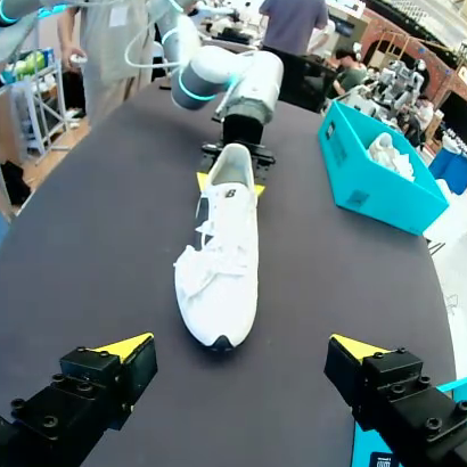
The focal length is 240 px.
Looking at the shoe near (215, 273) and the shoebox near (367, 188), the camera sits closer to the shoe.
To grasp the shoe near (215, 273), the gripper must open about 0.090 m.
